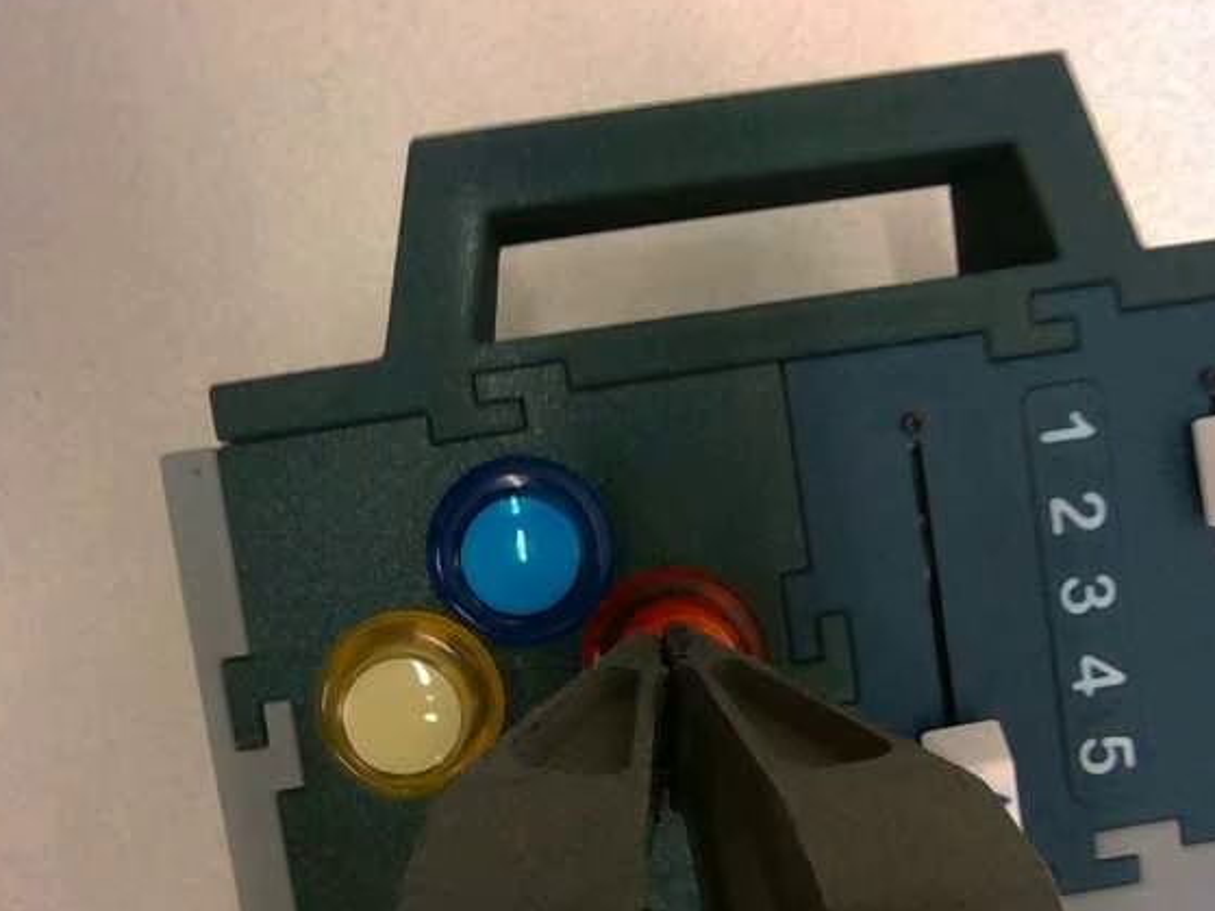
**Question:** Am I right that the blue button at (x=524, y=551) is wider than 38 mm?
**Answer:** no

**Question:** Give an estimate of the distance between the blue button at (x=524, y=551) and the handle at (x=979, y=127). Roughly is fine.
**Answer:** approximately 110 mm

